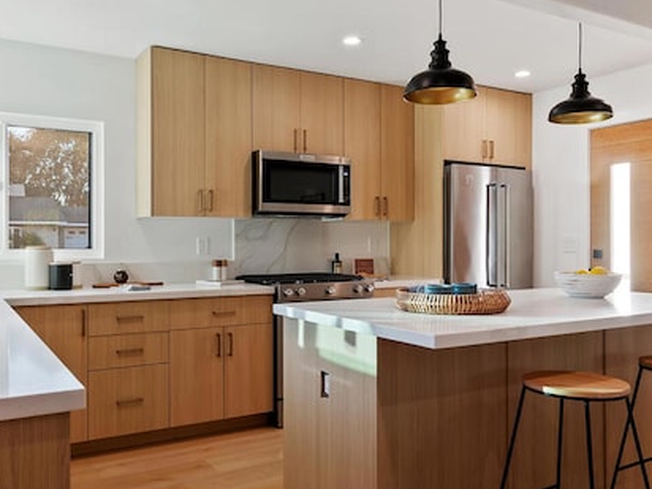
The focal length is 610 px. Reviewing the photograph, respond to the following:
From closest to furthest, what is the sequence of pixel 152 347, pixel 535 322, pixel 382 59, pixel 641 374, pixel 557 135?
pixel 535 322, pixel 641 374, pixel 152 347, pixel 382 59, pixel 557 135

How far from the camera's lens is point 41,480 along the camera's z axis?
1086mm

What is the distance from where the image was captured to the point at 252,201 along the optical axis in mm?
4169

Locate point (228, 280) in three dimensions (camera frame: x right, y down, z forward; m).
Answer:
(-0.68, 0.25, 4.16)

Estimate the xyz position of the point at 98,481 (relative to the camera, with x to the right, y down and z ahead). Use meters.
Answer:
(-1.12, 1.17, 2.94)

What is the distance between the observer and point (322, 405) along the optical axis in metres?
2.31

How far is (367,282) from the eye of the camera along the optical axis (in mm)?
4201

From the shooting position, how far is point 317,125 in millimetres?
4415

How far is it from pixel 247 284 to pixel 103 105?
1521mm

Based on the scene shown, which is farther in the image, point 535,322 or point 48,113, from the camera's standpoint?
point 48,113

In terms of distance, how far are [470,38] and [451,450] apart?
2523 mm

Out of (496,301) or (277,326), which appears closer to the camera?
(496,301)

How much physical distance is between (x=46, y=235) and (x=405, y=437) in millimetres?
2777

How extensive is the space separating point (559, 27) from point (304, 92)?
1718 millimetres

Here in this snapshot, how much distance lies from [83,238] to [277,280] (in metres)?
1.32

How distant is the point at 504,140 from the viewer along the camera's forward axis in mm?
4988

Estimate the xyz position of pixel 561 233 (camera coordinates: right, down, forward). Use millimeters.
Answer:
(1864, -89, 4906)

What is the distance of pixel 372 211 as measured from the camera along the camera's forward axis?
15.4ft

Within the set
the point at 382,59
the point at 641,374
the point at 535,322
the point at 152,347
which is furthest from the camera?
the point at 382,59

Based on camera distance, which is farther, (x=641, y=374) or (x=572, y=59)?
(x=572, y=59)

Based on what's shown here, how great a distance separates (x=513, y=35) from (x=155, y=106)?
2.23m

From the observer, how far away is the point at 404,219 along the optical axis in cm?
489

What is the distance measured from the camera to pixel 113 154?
3966 mm
